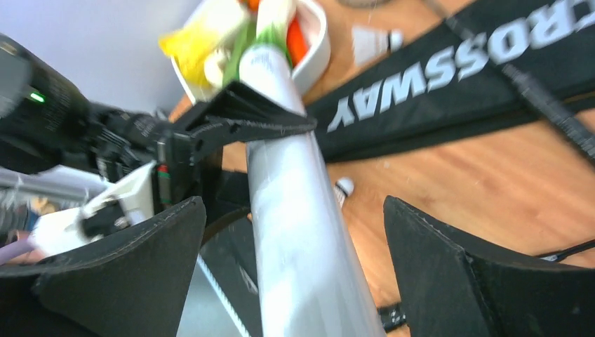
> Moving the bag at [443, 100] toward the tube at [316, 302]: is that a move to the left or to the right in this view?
Left
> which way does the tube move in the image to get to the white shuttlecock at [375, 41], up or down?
Up
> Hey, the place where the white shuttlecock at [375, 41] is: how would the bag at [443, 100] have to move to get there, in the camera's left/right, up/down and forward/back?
7.8 cm left, 10.2 cm up and 5.5 cm forward
